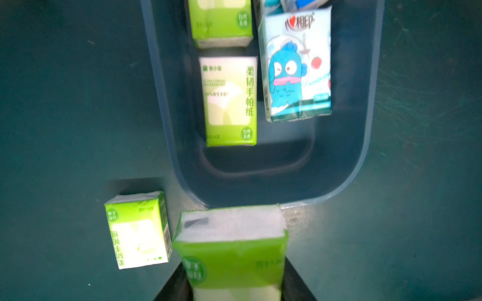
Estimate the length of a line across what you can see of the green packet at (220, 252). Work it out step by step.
Real size ≈ 4.0 cm
Edge pixels: (179, 252), (285, 252)
Apparent size = 285 - 179 = 106 px
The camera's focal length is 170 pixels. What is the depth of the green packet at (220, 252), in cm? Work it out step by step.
Distance = focal length · real size / apparent size = 170 · 4.0 / 106 = 6.4 cm
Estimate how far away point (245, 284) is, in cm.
7.0
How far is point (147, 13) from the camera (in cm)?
10.6
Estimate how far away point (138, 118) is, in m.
0.176
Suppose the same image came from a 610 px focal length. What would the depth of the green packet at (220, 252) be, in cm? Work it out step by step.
Distance = focal length · real size / apparent size = 610 · 4.0 / 106 = 23.0 cm
